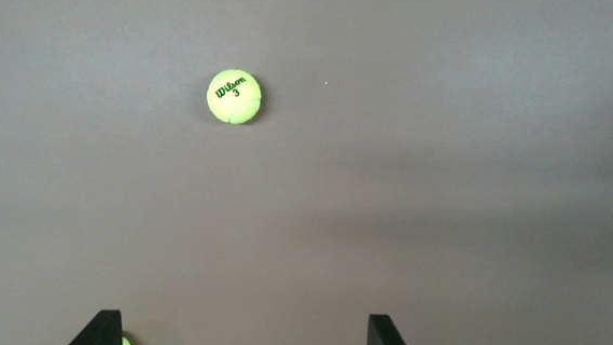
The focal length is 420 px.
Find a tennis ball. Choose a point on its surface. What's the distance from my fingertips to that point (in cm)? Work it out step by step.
Where the fingertips would meet: pixel (245, 337), depth: about 16.4 cm
Tennis ball: pixel (233, 96), depth: about 51.1 cm
Forward = object depth - fingertip depth = 51.1 - 16.4 = 34.7 cm
Right of the fingertips: about -3.7 cm
Down from the fingertips: about -16.3 cm
Total distance = sqrt(forward^2 + right^2 + down^2) = sqrt(34.7^2 + (-3.7)^2 + (-16.3)^2) = 38.5 cm
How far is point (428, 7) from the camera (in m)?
0.543
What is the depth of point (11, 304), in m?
0.635
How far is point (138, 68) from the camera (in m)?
0.569
